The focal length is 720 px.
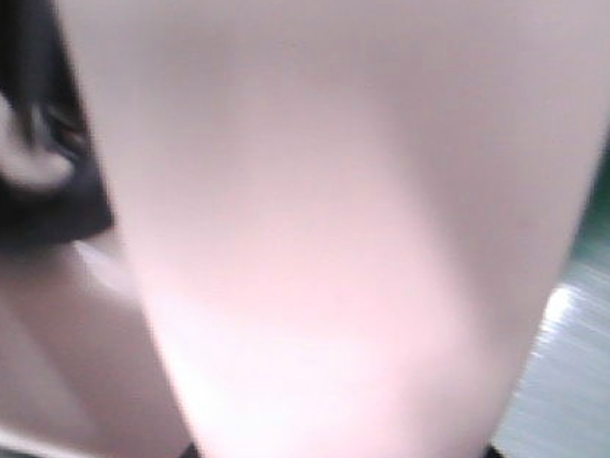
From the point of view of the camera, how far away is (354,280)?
0.075m

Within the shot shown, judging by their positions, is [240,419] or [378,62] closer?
[378,62]

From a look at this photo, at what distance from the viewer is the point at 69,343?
168mm

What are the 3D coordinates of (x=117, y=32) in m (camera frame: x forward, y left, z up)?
(0.069, 0.018, 0.018)

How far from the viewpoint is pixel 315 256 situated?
0.242ft

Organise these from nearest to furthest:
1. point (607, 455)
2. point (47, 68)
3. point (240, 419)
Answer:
1. point (240, 419)
2. point (47, 68)
3. point (607, 455)

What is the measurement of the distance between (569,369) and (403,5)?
103 mm

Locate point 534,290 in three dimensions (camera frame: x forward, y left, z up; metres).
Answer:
(0.082, -0.026, -0.007)

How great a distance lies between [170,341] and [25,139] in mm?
79

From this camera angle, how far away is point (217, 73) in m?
0.069

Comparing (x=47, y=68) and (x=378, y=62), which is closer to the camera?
(x=378, y=62)

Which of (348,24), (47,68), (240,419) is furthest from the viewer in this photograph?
(47,68)

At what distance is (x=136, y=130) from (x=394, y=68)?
1.02 inches

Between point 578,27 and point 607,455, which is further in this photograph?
point 607,455

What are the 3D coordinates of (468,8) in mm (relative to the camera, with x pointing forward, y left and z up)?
(65, -15, 20)

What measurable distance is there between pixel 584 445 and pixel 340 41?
12.3cm

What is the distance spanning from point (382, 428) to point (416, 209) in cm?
2.5

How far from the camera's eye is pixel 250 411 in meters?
0.105

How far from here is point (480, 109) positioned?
70 millimetres

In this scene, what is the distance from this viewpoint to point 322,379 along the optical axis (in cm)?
7.8

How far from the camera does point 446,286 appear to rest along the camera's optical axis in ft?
0.250

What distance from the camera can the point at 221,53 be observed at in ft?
0.223

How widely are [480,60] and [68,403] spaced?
0.410 feet
